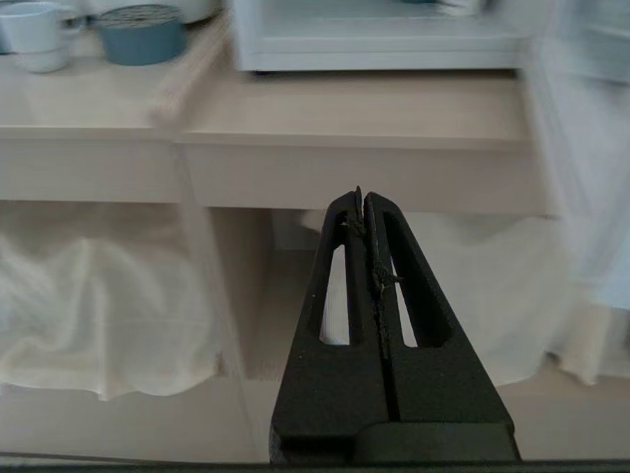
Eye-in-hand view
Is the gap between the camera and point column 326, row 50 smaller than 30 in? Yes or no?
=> yes
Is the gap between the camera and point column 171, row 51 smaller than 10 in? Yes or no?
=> no
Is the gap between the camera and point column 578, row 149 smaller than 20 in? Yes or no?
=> yes
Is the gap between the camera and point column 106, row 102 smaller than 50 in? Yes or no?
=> yes
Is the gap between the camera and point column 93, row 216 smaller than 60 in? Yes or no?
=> yes
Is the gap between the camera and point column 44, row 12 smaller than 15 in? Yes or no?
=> no
